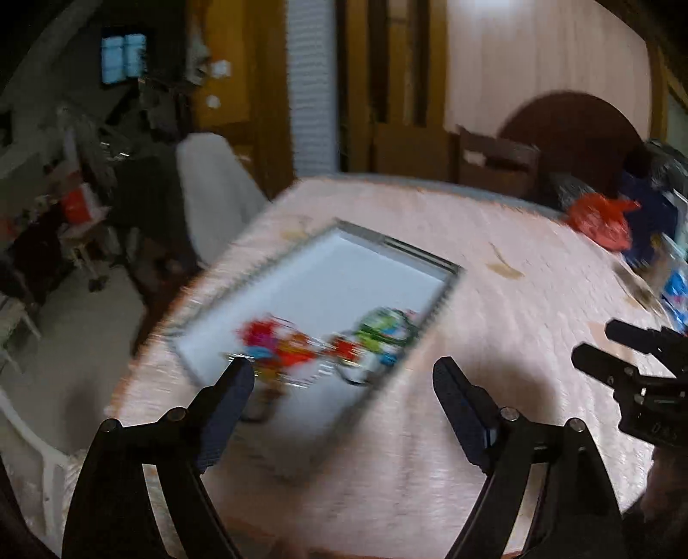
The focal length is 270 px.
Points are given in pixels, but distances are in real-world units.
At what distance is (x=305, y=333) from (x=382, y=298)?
0.367 feet

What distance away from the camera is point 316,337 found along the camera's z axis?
29.7cm

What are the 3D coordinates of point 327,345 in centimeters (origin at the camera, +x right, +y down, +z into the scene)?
(-1.9, 6.2, 28.8)

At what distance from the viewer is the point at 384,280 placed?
1.219ft

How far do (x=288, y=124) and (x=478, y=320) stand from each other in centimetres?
118.1

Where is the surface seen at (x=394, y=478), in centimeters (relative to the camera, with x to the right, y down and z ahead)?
(4.3, 16.2, 18.0)

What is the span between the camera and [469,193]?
66.6 centimetres

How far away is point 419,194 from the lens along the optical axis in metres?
0.628

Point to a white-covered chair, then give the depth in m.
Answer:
(214, 189), 0.787 m

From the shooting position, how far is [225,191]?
2.696ft

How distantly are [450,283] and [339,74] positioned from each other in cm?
117.8

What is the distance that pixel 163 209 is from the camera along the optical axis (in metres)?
0.756

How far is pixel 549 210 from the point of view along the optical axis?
0.632 meters

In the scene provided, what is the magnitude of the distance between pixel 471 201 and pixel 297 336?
0.574 metres

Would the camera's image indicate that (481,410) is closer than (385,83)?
Yes

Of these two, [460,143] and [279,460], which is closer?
[279,460]

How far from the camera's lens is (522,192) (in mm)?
913

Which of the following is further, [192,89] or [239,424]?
[192,89]
